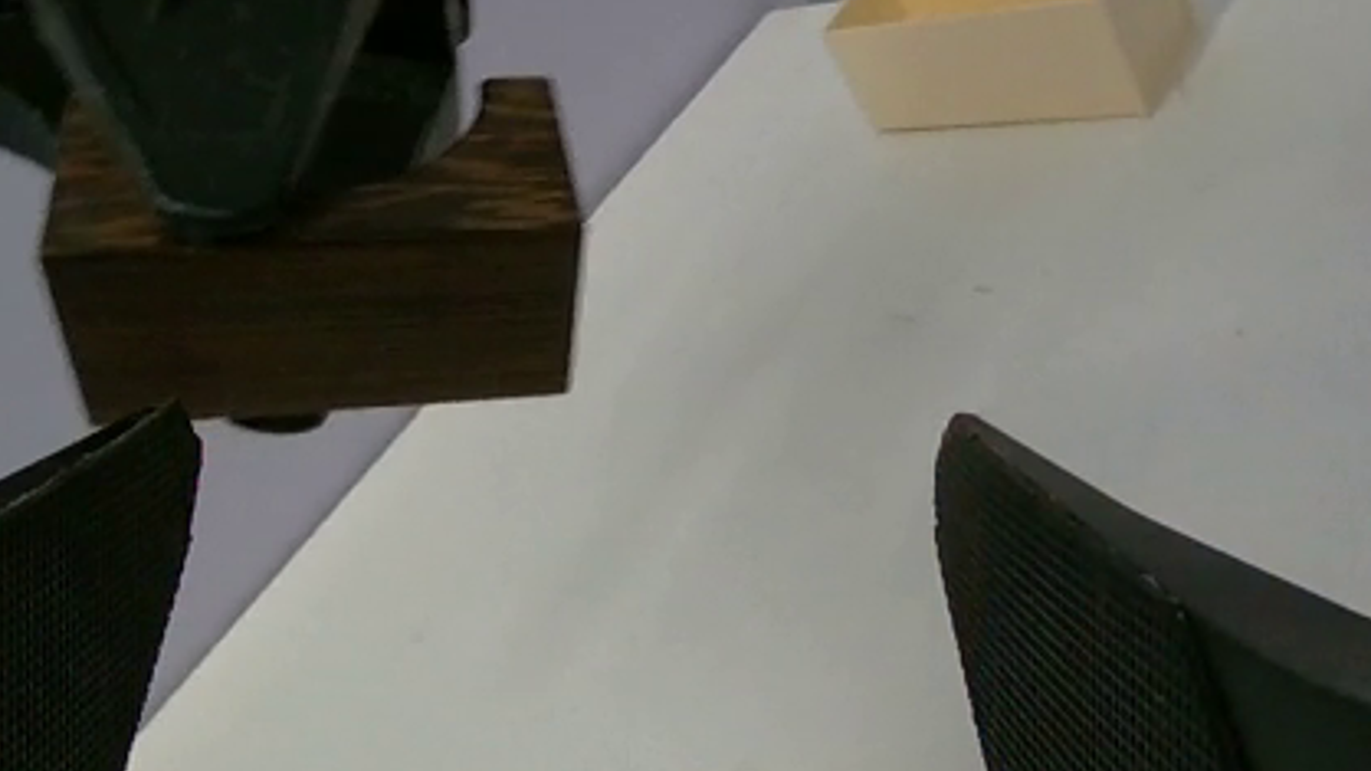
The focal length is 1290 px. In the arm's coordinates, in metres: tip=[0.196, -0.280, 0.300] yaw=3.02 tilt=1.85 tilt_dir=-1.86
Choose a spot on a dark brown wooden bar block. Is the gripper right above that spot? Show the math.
Dark brown wooden bar block: at (421, 290)
Going straight down, the gripper lands: below the image
Offset right in the image ≈ -0.006 m
Offset up in the image ≈ 0.008 m
Image right, in the arm's axes = (cos(yaw), sin(yaw)) = (cos(3.02), sin(3.02)) = (-0.993, 0.121)
Image up, in the arm's axes = (-sin(yaw), cos(yaw)) = (-0.121, -0.993)
Move = offset right × image right + offset up × image up = -0.006 × (-0.993, 0.121) + 0.008 × (-0.121, -0.993) = (0.005, -0.009) m
Target = tip + move = (0.196, -0.280) + (0.005, -0.009) = (0.201, -0.289) m
Distance to move = √(0.005² + (-0.009)²) = 0.010 m
Lined up (within 0.02 m)? 0.010 < 0.02, so yes
